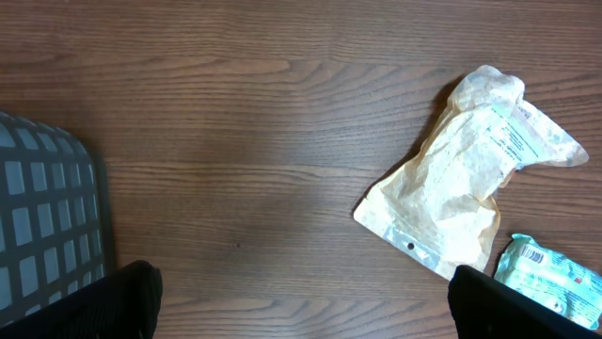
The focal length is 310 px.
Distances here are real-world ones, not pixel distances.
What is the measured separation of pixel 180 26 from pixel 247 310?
0.345 m

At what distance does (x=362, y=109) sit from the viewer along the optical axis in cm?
36.3

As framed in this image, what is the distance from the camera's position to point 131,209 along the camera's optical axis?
14.17 inches

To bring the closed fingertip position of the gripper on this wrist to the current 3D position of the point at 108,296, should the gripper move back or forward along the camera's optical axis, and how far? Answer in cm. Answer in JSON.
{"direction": "back", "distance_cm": 2.2}

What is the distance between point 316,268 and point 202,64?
10.90 inches

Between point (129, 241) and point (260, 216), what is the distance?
0.520 ft

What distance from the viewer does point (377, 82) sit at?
1.188 ft

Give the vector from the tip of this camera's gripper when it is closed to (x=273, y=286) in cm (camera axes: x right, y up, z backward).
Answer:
(-3.4, -10.6, -27.1)

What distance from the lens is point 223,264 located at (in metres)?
0.364

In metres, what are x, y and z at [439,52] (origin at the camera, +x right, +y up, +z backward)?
(0.164, 0.141, -0.363)

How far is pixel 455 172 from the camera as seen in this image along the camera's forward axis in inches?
12.84

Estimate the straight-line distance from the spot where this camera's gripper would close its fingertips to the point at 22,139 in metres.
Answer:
0.254

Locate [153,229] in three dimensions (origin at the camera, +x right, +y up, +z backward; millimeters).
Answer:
(-176, -70, -361)

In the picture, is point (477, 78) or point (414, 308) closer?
point (477, 78)

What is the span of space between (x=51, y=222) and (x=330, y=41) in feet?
1.073

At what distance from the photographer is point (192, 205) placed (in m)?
0.361

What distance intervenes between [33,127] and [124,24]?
0.170m

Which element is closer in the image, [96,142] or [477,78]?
[477,78]

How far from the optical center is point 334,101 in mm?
362

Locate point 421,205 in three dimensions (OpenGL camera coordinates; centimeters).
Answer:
(13.0, -3.9, -33.2)

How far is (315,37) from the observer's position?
0.359 meters

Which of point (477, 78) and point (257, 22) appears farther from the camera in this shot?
point (257, 22)

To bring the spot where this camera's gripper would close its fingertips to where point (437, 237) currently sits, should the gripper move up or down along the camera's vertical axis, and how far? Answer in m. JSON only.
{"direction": "down", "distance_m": 0.042}

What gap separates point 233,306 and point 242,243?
77mm

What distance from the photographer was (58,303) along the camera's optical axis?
6.6 centimetres
